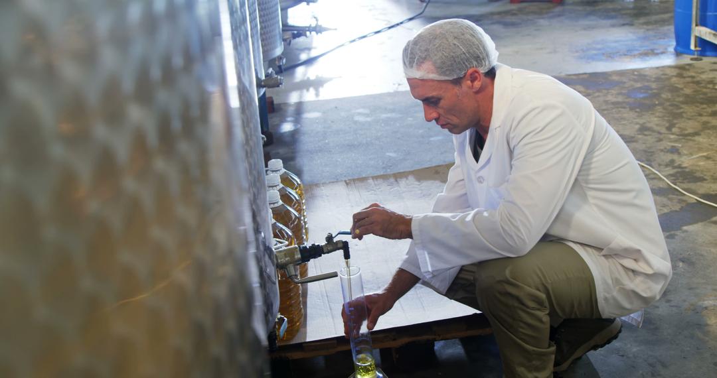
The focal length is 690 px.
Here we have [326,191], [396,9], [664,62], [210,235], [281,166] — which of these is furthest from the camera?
[396,9]

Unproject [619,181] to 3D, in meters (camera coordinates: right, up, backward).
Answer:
(0.77, 0.02, -2.05)

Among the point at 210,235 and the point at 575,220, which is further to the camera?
the point at 575,220

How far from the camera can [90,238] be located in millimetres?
353

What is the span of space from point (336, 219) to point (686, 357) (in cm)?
152

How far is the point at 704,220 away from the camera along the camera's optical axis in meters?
3.09

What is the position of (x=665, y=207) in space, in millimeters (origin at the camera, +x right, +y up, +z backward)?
(1440, -86, -3258)

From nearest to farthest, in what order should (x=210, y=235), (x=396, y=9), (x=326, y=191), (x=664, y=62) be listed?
(x=210, y=235) < (x=326, y=191) < (x=664, y=62) < (x=396, y=9)

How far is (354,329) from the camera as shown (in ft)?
6.79

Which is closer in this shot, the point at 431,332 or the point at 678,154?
the point at 431,332

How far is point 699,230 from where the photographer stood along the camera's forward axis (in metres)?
3.00

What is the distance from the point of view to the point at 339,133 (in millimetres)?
4883

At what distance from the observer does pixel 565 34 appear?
7.18 metres

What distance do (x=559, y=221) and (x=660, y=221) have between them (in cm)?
130

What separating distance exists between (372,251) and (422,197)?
55cm

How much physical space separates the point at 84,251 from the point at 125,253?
1.5 inches

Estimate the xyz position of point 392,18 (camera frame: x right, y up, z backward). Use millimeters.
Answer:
(429, 2185, -8883)

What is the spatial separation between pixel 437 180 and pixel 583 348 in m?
1.42

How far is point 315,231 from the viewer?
9.95 ft

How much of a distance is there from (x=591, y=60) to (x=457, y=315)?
447 centimetres

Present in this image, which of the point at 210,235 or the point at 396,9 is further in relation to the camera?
the point at 396,9

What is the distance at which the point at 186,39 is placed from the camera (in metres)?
0.49

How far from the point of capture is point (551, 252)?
2045mm
